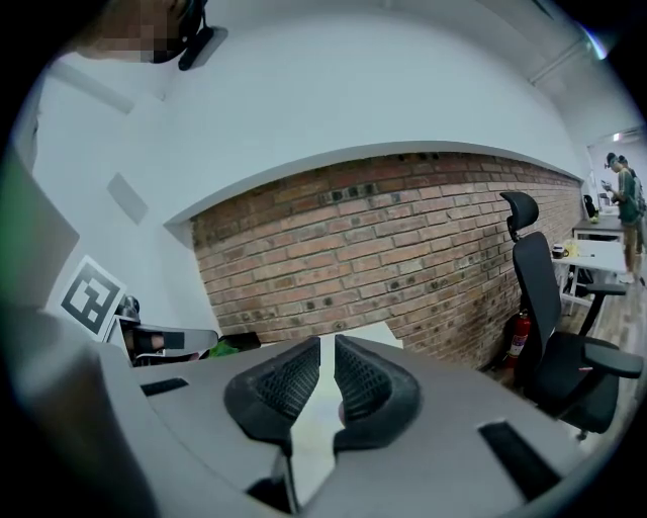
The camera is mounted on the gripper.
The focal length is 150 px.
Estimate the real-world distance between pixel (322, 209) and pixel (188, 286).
77.0 cm

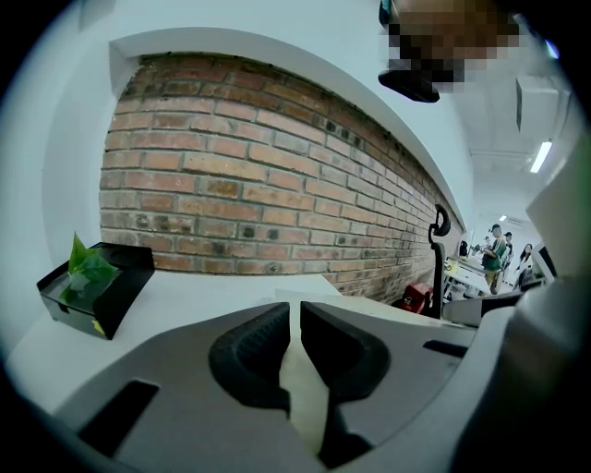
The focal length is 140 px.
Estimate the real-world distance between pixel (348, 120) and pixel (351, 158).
17.0 cm

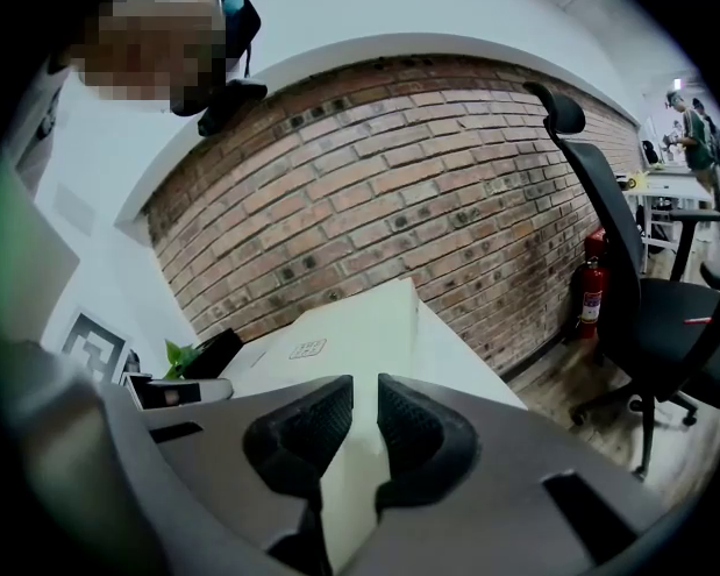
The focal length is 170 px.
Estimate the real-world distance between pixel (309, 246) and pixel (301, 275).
9.7 cm

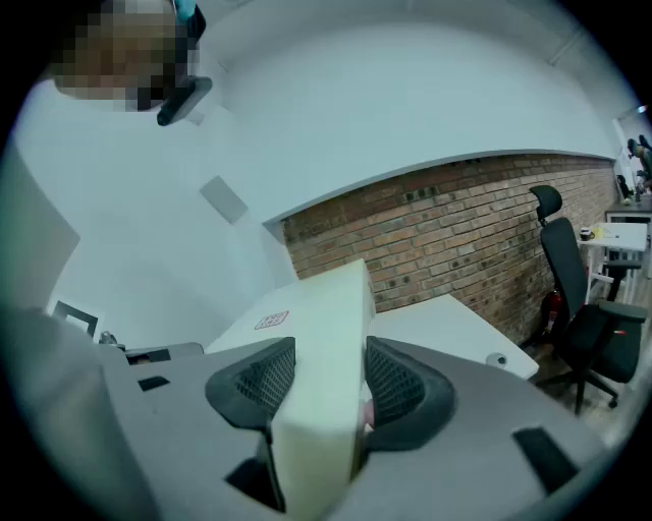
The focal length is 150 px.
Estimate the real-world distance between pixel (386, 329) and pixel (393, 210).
64.2 cm

